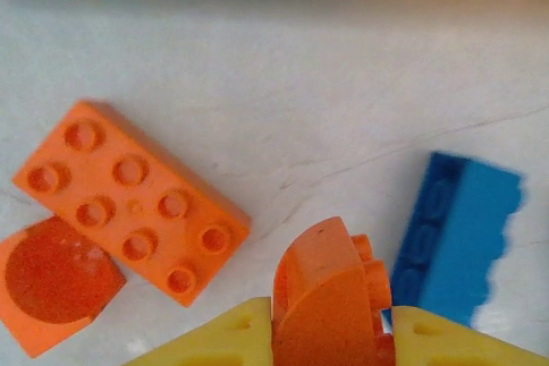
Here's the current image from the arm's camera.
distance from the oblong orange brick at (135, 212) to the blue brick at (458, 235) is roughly 4 in
